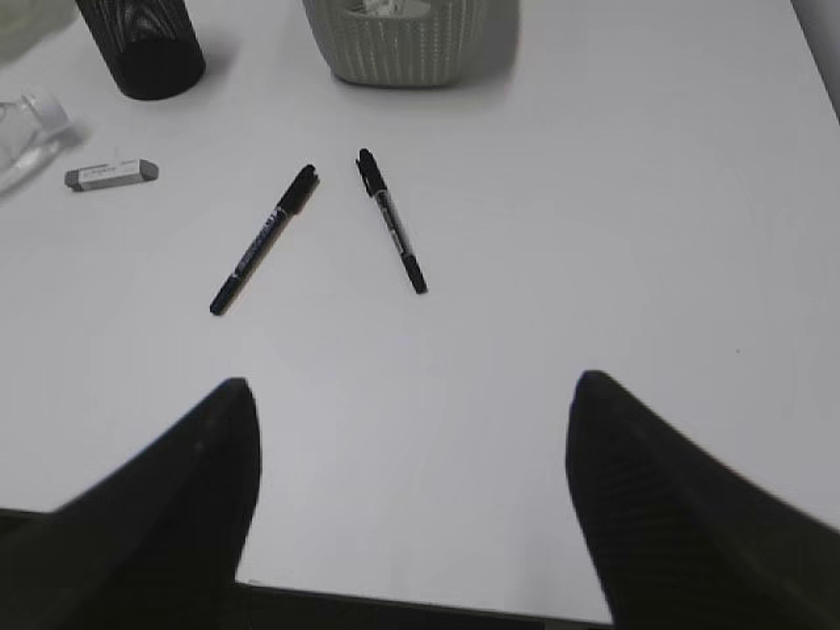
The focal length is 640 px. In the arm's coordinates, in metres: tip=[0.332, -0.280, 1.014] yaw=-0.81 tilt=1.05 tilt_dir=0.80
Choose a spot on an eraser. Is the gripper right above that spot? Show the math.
Eraser: pixel (129, 171)
Going straight down, the gripper lands at: (445, 623)
Error right in the picture ≈ -0.220 m
Error up in the picture ≈ 0.303 m
Picture right, in the arm's axes = (cos(yaw), sin(yaw)) = (cos(-0.81), sin(-0.81)) = (0.689, -0.724)
Picture up, in the arm's axes = (-sin(yaw), cos(yaw)) = (0.724, 0.689)
Move = error right × picture right + error up × picture up = -0.220 × (0.689, -0.724) + 0.303 × (0.724, 0.689) = (0.068, 0.368) m
Goal = tip + move = (0.332, -0.280) + (0.068, 0.368) = (0.400, 0.088) m
Distance to move = √(0.068² + 0.368²) = 0.374 m
Lined up (within 0.02 m)? 0.374 ≥ 0.02, so no
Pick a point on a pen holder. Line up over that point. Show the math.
Pen holder: pixel (418, 51)
Going straight down, the gripper lands at: (445, 623)
Error right in the picture ≈ -0.004 m
Error up in the picture ≈ 0.386 m
Picture right, in the arm's axes = (cos(yaw), sin(yaw)) = (cos(-0.81), sin(-0.81)) = (0.689, -0.724)
Picture up, in the arm's axes = (-sin(yaw), cos(yaw)) = (0.724, 0.689)
Move = error right × picture right + error up × picture up = -0.004 × (0.689, -0.724) + 0.386 × (0.724, 0.689) = (0.277, 0.269) m
Goal = tip + move = (0.332, -0.280) + (0.277, 0.269) = (0.609, -0.011) m
Distance to move = √(0.277² + 0.269²) = 0.386 m
Already lined up (within 0.02 m)? 0.386 ≥ 0.02, so no
